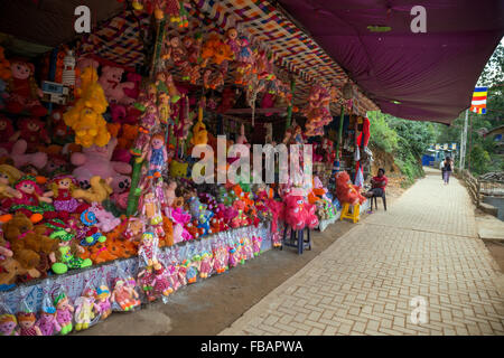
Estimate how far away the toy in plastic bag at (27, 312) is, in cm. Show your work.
Opposite edges: (22, 293), (36, 335)
Real size ~ 32.1 cm
Size in pixels = sqrt((36 - 22)**2 + (335 - 293)**2) = 44 px
Focal length ~ 300 px
Distance from the camera = focal length * real size / size in pixels = 300 * 32.1 / 44 = 218.9 cm
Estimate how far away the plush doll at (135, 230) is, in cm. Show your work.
Opposite edges: (132, 216), (132, 241)
Real size ~ 24.4 cm
Size in pixels = 241 - 216 = 25 px
Distance from the camera = focal length * real size / size in pixels = 300 * 24.4 / 25 = 292.8 cm
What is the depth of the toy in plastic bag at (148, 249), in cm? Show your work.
Opposite edges: (151, 231), (146, 266)
Real size ~ 34.2 cm
Size in pixels = sqrt((151 - 146)**2 + (266 - 231)**2) = 35 px
Distance from the camera = focal length * real size / size in pixels = 300 * 34.2 / 35 = 293.1 cm
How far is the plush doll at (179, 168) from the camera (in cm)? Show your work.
Opposite edges: (169, 168), (188, 168)
Real size ~ 28.6 cm
Size in pixels = 188 - 169 = 19 px
Distance from the camera = focal length * real size / size in pixels = 300 * 28.6 / 19 = 451.6 cm
